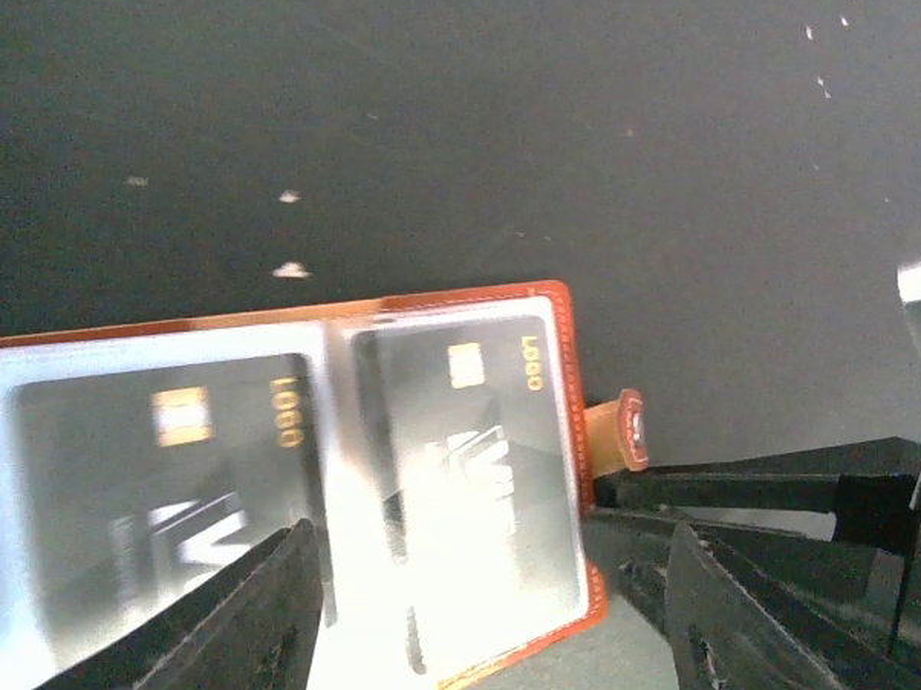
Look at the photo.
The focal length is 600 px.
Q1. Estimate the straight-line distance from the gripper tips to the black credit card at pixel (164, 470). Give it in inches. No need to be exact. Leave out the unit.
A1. 3

